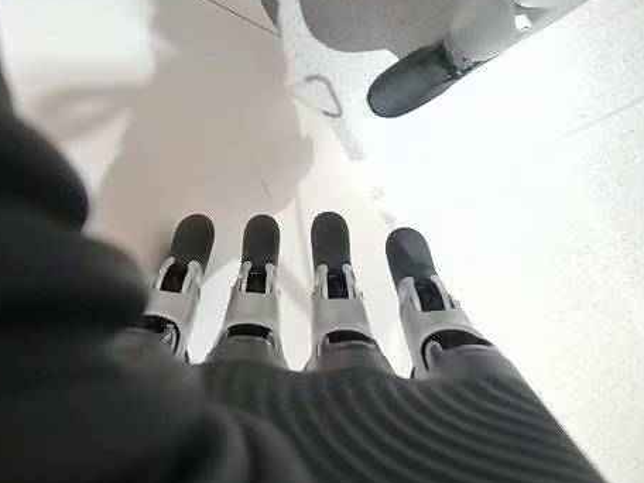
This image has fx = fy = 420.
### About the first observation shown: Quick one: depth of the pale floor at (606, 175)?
23.1 in

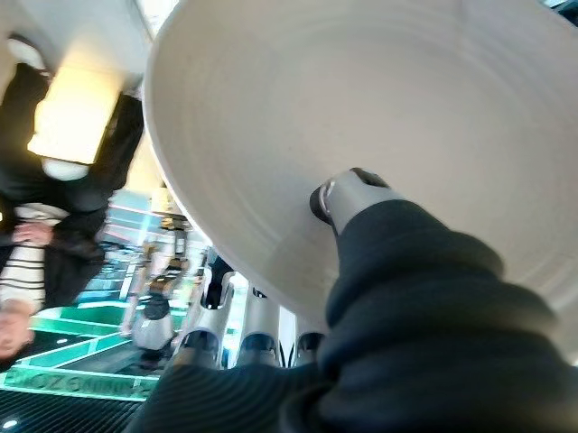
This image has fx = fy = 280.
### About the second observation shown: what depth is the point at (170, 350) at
69.7 in

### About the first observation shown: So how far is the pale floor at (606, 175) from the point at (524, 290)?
7.0 in

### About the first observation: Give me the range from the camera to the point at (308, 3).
22.0 in

